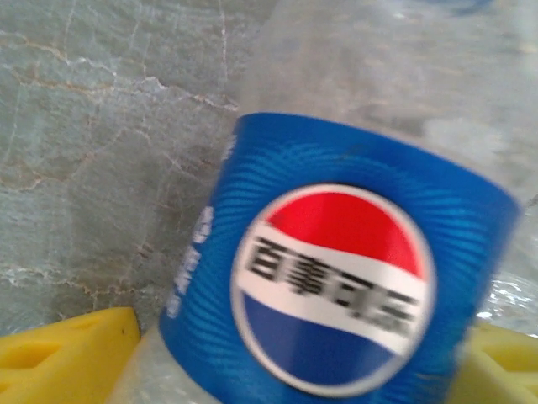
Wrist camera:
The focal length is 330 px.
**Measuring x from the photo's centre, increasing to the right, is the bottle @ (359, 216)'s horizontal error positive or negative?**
Positive

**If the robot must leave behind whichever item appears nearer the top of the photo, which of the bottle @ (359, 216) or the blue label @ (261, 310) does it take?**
The blue label

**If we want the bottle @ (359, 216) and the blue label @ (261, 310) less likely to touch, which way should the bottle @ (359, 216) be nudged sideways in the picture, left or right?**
Right

